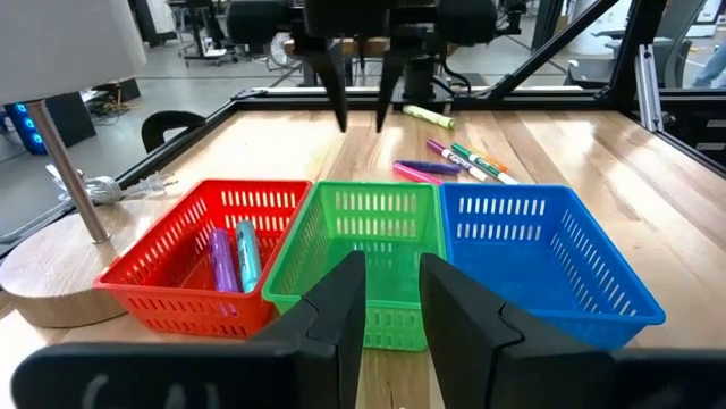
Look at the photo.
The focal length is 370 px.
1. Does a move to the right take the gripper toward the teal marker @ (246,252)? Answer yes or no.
No.
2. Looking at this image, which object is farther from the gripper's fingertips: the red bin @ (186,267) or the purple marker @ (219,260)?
The red bin.
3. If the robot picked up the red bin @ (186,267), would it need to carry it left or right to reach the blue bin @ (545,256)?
Right.
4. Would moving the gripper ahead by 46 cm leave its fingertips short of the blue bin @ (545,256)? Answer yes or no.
No.
